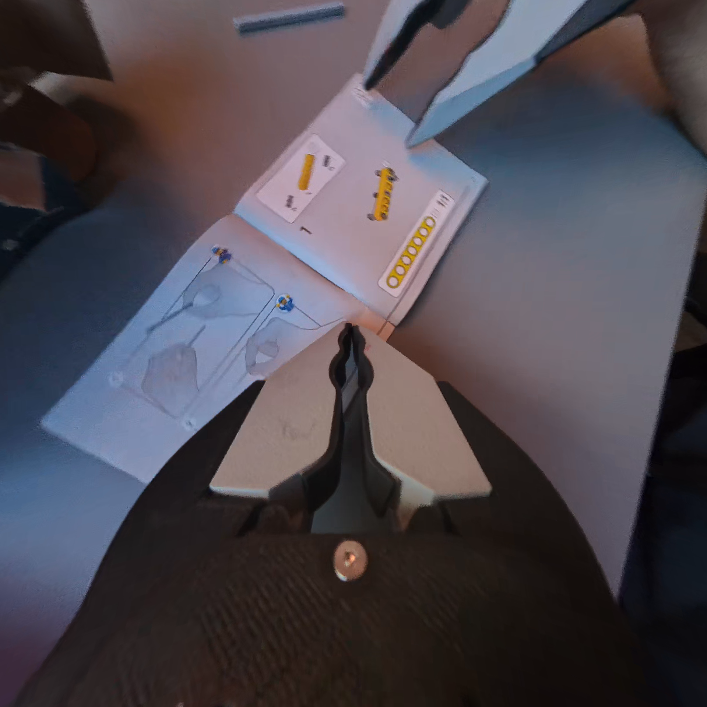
- Can you tell how far the surface at [574, 553] is from the camera? (Unit: cm)
- about 5.4 centimetres
- Is the surface at [494, 344] more distant from the camera than 40 centimetres? (Y/N)
- N
- How far is the surface at [590, 206] from me, looking through this camera? (Unit: cm)
- about 21.5 centimetres
- Where along the depth axis is the surface at [464, 112], counting from the camera? (Unit: cm)
- about 15.5 centimetres
- The surface at [597, 10] is less than 7 centimetres from camera, true? (Y/N)
- N
- Tell me whether the surface at [275, 266] is closer to the camera than the surface at [207, 692]. (Y/N)
- N
- Estimate the true distance between the surface at [597, 10] and the surface at [275, 266]. (Unit: cm)
- about 17.1 centimetres
